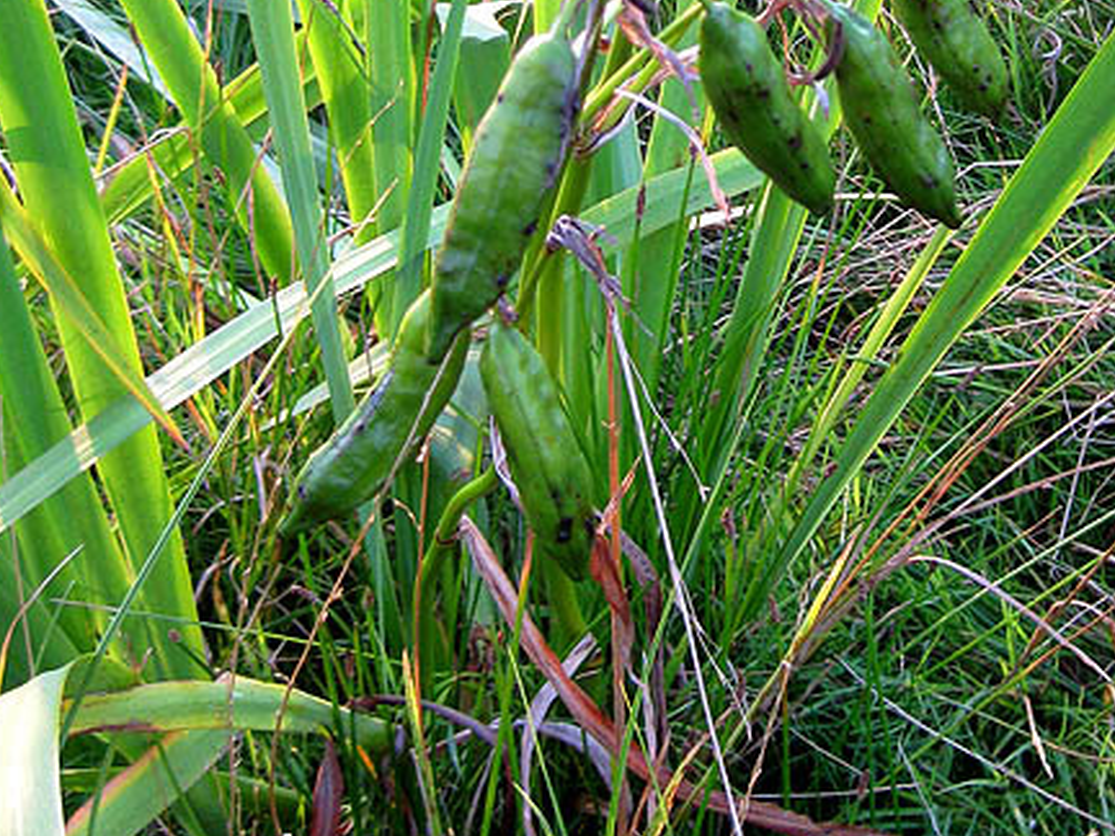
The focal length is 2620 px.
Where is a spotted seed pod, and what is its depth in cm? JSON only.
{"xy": [507, 181], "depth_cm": 45.9}
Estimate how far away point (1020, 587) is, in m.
0.72
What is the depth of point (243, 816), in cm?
59.8
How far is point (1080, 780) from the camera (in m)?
0.67
